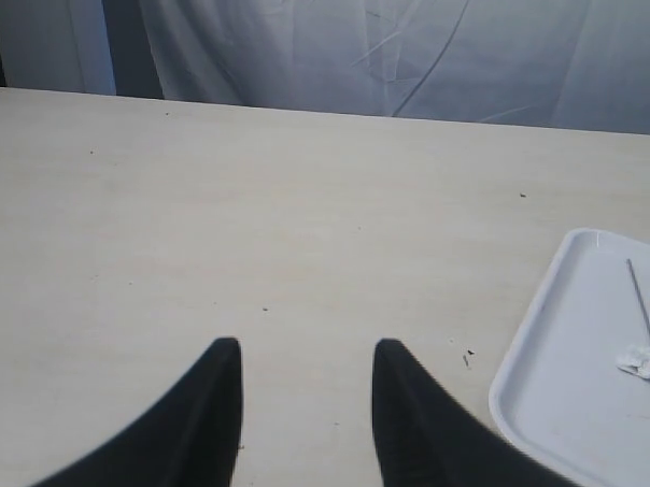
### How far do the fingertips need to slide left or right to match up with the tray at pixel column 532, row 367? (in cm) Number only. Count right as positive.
13.5

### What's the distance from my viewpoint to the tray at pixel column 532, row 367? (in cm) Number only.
31.9

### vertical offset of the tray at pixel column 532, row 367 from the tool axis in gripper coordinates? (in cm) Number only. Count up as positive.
-11.5

